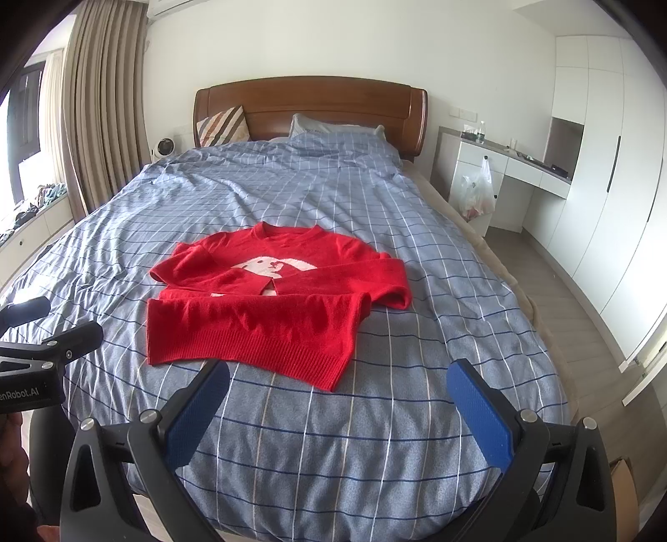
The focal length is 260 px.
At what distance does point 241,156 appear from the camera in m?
1.201

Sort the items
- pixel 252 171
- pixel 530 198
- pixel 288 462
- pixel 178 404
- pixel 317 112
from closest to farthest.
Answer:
pixel 178 404 < pixel 288 462 < pixel 252 171 < pixel 317 112 < pixel 530 198

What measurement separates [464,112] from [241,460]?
235.9 centimetres

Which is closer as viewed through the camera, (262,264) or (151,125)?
(262,264)

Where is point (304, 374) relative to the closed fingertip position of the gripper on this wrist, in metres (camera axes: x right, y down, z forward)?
(-0.040, 0.070, 0.164)

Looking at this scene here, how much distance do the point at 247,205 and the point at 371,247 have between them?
1.372 ft

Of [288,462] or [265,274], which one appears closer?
[288,462]

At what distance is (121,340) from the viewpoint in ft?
0.961

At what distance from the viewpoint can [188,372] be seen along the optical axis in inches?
10.82

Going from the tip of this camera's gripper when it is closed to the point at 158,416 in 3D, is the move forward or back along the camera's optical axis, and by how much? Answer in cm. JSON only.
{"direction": "back", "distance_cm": 6.8}

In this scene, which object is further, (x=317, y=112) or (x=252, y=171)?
(x=317, y=112)

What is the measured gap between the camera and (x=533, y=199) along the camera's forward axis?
1.871 m

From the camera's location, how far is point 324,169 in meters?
1.075

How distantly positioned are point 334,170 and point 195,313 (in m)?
0.955

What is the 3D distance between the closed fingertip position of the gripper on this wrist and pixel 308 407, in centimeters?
17.3

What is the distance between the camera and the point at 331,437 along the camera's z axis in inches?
9.65

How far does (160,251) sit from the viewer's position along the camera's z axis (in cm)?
49.2

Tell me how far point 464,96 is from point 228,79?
1.878m

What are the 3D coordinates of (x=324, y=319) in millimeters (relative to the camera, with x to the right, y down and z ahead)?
(-17, 46, 344)

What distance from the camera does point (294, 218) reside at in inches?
24.82

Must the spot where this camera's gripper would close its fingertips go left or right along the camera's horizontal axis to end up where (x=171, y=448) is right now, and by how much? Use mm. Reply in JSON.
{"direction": "left", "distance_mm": 52}

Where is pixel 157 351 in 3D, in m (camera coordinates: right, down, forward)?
(-0.246, 0.090, 0.281)

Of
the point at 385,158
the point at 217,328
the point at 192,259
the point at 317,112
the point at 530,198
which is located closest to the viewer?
the point at 217,328

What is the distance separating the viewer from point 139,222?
1.966ft

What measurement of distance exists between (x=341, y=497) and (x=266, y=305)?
0.262m

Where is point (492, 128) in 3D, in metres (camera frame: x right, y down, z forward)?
(1.330, -1.336, 1.576)

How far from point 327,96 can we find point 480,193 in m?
1.265
